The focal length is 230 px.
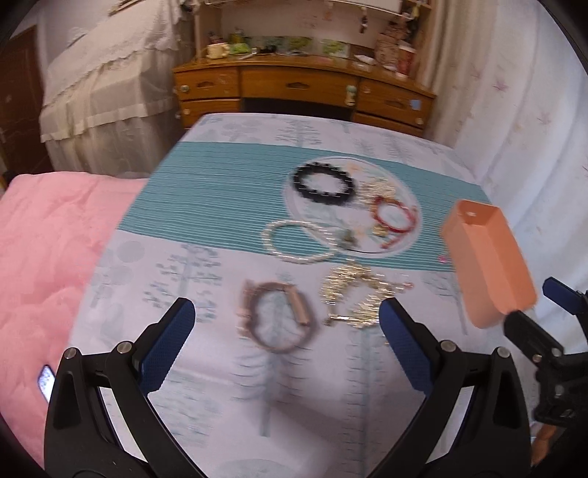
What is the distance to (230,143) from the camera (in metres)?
0.39

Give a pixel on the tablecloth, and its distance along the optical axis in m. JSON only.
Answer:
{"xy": [221, 184], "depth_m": 0.311}

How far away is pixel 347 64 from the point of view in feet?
2.68

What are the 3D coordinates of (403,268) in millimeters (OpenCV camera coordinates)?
(132, 44, 234)

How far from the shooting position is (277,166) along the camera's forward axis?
34.3 cm

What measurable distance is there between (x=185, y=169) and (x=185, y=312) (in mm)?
301

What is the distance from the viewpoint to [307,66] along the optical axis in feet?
2.35

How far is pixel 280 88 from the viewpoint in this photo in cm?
80.6

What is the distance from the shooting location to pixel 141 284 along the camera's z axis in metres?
0.21

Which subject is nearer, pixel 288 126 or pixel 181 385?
pixel 181 385

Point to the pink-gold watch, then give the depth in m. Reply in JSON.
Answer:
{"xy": [301, 313], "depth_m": 0.178}

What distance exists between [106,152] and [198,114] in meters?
0.69

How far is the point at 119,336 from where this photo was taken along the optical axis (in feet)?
0.54

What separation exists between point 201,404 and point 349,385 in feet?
0.42

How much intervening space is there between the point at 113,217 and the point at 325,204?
492 mm

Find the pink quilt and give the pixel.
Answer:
(48, 257)

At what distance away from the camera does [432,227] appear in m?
0.28

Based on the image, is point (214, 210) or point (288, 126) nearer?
point (214, 210)

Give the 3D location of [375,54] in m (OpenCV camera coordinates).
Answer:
(0.500, -1.016, 0.929)
